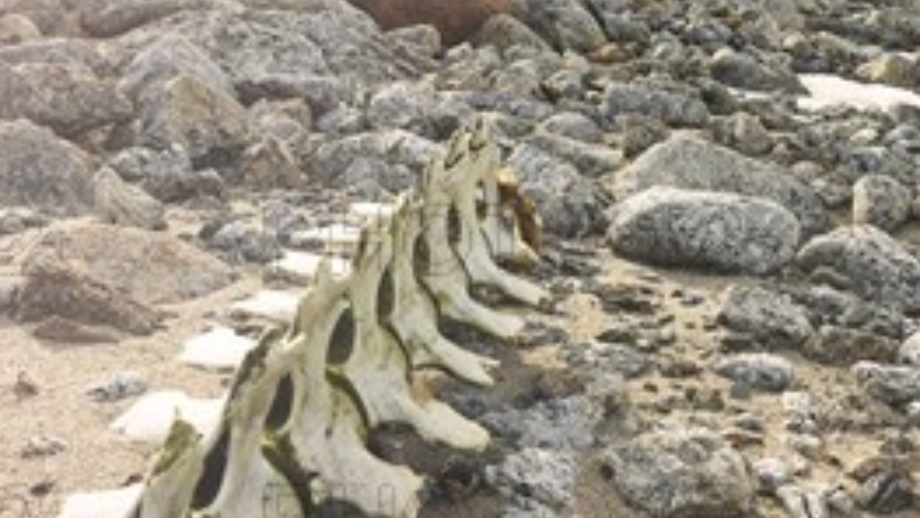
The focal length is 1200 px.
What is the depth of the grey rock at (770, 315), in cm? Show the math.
Opposite edges: (717, 308), (814, 334)
Actual span: about 37.0 cm
Span in pixels = sqrt((814 - 717)^2 + (334 - 308)^2) = 100 px
Distance = focal length * actual span / span in pixels = 1200 * 37.0 / 100 = 444.0 cm
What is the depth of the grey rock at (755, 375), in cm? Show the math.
Opposite edges: (714, 369), (795, 375)
Actual span: about 27.1 cm
Span in pixels = sqrt((795 - 714)^2 + (375 - 369)^2) = 81 px
Distance = focal length * actual span / span in pixels = 1200 * 27.1 / 81 = 401.5 cm
